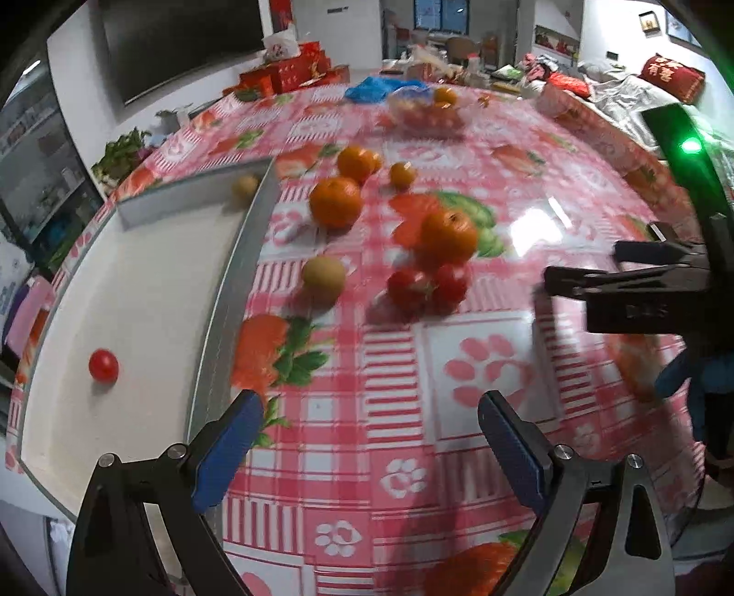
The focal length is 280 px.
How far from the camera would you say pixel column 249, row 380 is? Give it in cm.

13.7

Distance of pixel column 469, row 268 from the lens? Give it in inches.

6.7

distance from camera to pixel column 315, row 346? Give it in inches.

5.8

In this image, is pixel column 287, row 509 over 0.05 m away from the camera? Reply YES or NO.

YES

